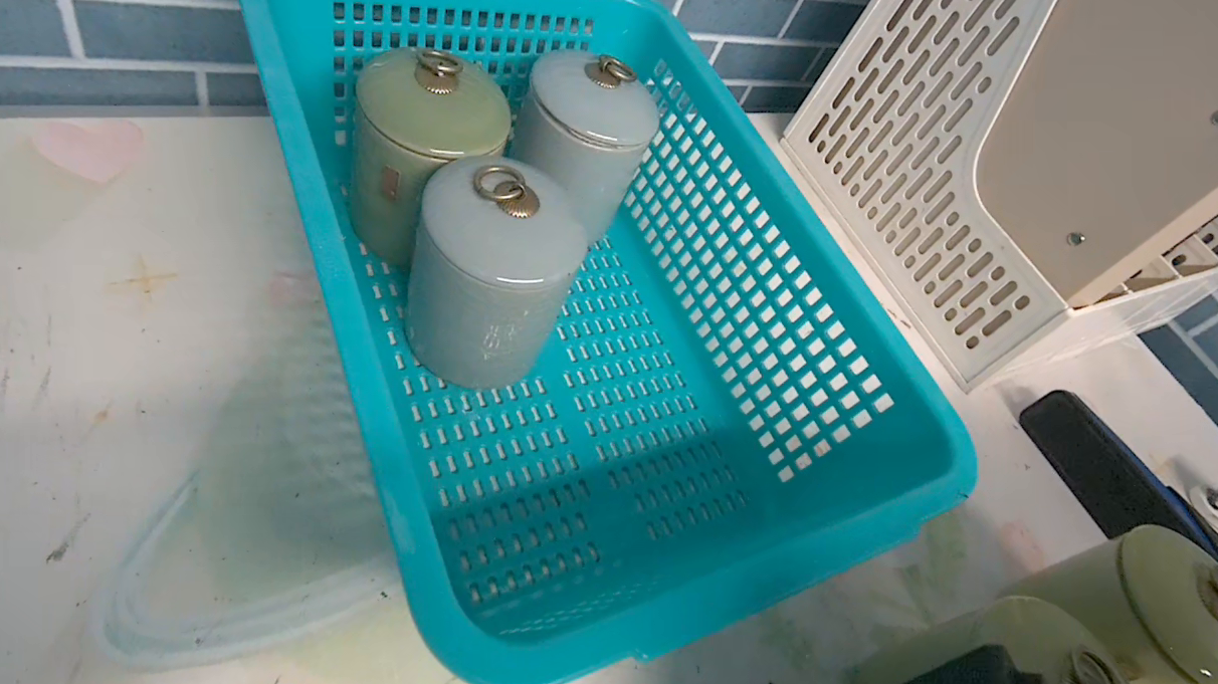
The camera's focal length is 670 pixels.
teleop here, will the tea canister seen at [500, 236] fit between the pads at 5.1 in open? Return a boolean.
True

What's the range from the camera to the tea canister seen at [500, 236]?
30.6 cm

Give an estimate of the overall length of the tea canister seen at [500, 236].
11.2 cm

